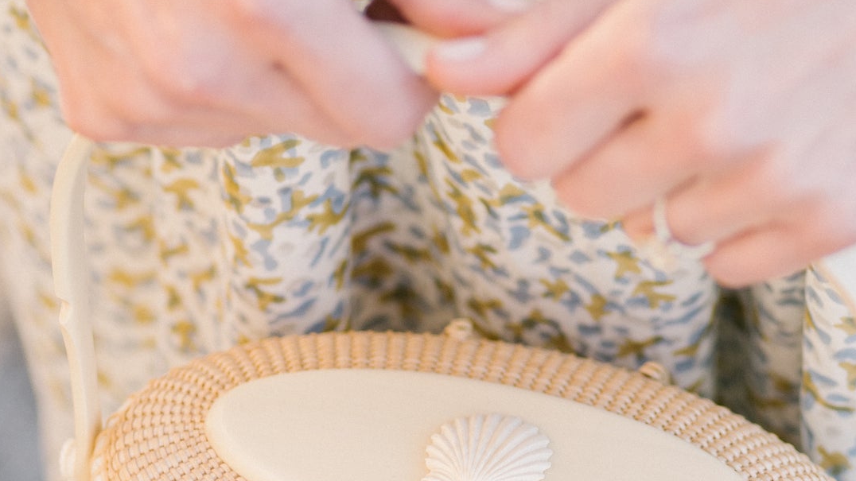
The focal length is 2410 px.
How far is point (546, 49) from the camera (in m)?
0.486
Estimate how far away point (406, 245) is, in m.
0.653
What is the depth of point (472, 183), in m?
0.591
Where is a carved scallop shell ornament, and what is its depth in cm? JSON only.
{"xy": [487, 461], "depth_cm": 55.2}
